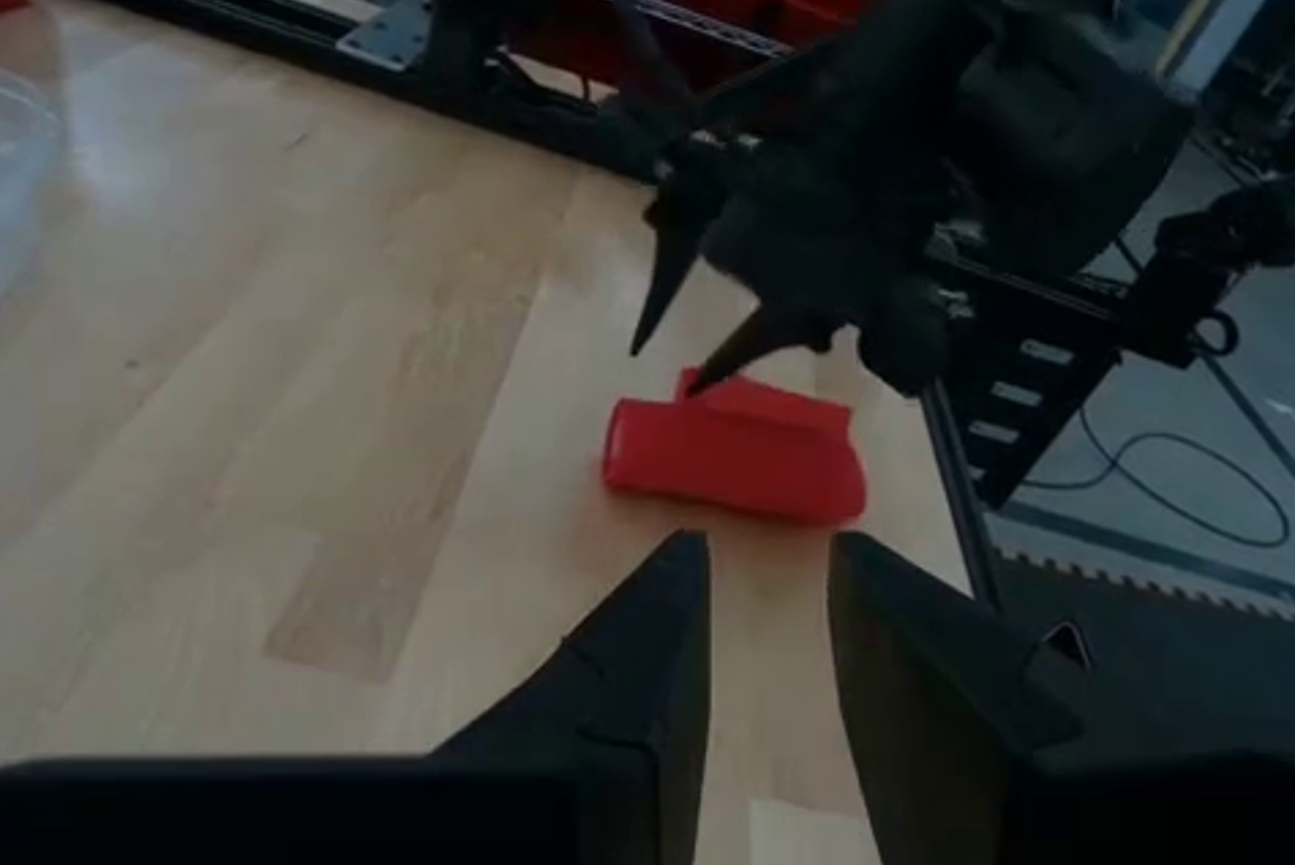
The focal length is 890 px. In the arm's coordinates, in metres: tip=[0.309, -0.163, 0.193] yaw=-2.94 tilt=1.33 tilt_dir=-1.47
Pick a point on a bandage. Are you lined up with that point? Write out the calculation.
Bandage: pixel (734, 454)
Going straight down, the gripper lands: below the image
Offset right in the image ≈ 0.073 m
Offset up in the image ≈ 0.252 m
Image right, in the arm's axes = (cos(yaw), sin(yaw)) = (cos(-2.94), sin(-2.94)) = (-0.980, -0.200)
Image up, in the arm's axes = (-sin(yaw), cos(yaw)) = (0.200, -0.980)
Move = offset right × image right + offset up × image up = 0.073 × (-0.980, -0.200) + 0.252 × (0.200, -0.980) = (-0.021, -0.262) m
New position = tip + move = (0.309, -0.163) + (-0.021, -0.262) = (0.288, -0.425) m
Distance to move = √((-0.021)² + (-0.262)²) = 0.263 m
Lined up (within 0.02 m)? 0.263 ≥ 0.02, so no
